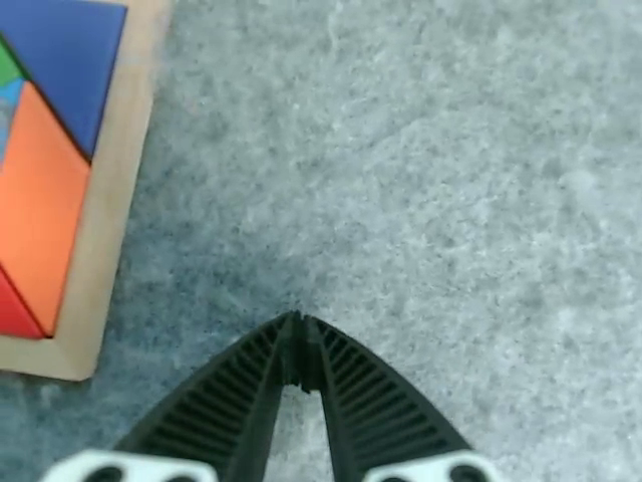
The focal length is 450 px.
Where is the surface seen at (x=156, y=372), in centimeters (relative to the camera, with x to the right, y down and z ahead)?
(-5.0, 3.7, 13.0)

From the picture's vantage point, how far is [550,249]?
0.451 ft

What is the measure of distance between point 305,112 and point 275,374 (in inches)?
3.15

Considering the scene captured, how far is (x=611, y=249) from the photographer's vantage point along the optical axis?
0.452ft

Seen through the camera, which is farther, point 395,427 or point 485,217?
point 485,217

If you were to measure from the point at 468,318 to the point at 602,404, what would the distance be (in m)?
0.045

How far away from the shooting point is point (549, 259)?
0.137 m

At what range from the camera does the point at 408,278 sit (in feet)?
0.445

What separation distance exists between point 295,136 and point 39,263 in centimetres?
8.1

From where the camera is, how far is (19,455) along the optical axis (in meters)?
0.126

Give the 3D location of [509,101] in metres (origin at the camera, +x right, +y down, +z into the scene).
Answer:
(0.056, -0.044, 0.144)

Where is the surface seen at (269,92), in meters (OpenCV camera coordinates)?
(-0.020, -0.047, 0.142)

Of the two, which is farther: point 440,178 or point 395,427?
point 440,178

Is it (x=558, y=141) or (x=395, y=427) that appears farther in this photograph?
(x=558, y=141)

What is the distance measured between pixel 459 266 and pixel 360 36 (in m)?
0.079

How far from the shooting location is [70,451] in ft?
0.414

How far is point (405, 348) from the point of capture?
0.435ft

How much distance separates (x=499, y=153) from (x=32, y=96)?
0.463 ft

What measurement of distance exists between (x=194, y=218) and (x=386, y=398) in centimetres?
7.9

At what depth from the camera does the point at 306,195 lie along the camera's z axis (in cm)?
13.8

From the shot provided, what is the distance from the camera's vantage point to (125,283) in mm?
134
